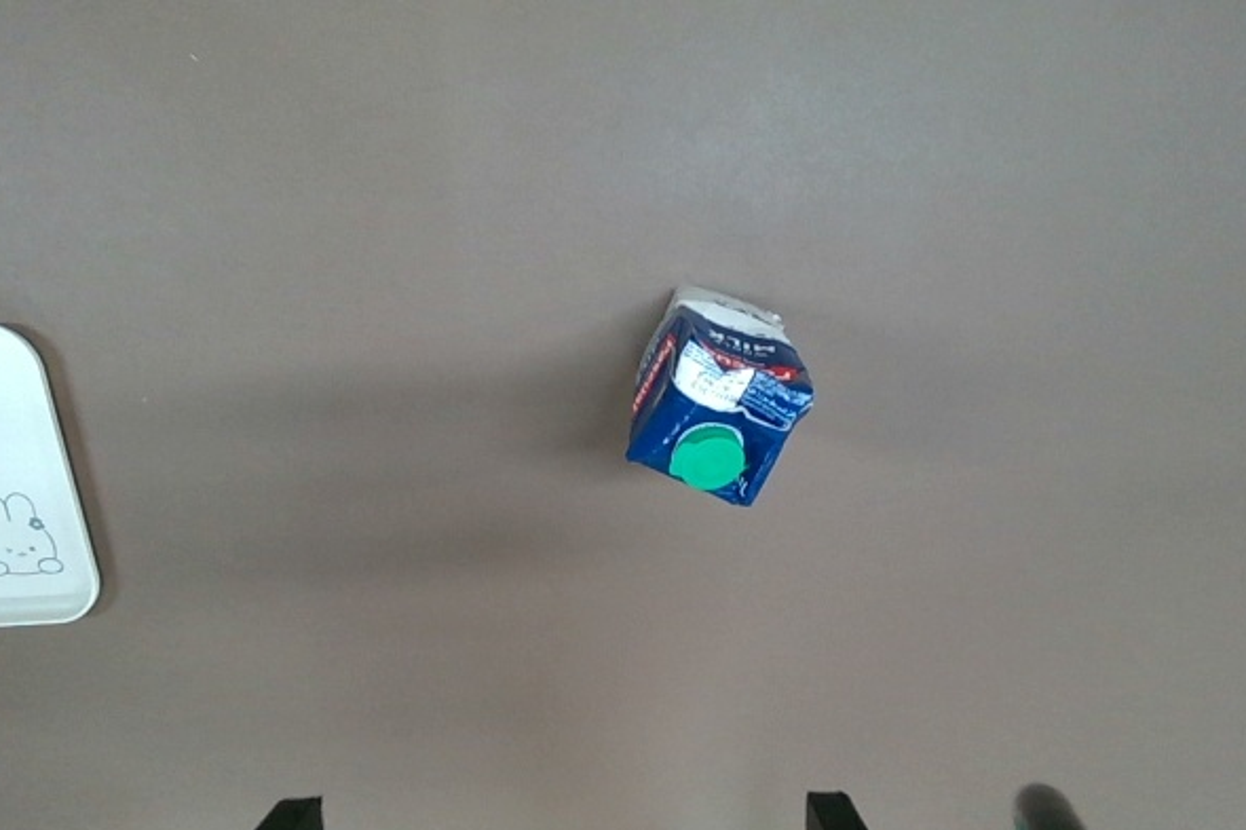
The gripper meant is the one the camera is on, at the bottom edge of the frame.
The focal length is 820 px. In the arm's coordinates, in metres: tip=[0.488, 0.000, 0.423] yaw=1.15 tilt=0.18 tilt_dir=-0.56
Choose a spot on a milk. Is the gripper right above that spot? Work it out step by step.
Milk: at (716, 402)
Going straight down, the gripper lands at: (612, 417)
Gap right in the image ≈ 0.051 m
Gap up in the image ≈ 0.045 m
Image right, in the arm's axes = (cos(yaw), sin(yaw)) = (cos(1.15), sin(1.15)) = (0.408, 0.913)
Image up, in the arm's axes = (-sin(yaw), cos(yaw)) = (-0.913, 0.408)
Move = gap right × image right + gap up × image up = 0.051 × (0.408, 0.913) + 0.045 × (-0.913, 0.408) = (-0.020, 0.065) m
Target = tip + move = (0.488, 0.000) + (-0.020, 0.065) = (0.468, 0.065) m
Distance to move = √((-0.020)² + 0.065²) = 0.068 m
Lined up (within 0.02 m)? 0.068 ≥ 0.02, so no
